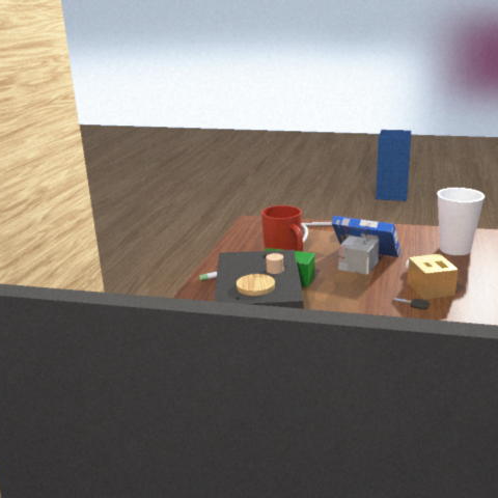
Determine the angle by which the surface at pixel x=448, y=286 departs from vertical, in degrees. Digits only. 0
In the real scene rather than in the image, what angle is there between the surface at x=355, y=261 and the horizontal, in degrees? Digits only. 90
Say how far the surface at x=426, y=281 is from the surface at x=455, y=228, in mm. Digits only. 187
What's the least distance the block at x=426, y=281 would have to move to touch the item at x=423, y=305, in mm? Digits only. 6
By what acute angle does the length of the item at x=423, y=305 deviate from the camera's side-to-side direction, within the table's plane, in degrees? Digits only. 29
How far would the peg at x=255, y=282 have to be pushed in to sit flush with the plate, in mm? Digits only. 7
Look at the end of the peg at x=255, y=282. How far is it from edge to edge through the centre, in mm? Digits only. 53
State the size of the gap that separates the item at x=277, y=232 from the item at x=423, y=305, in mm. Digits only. 182
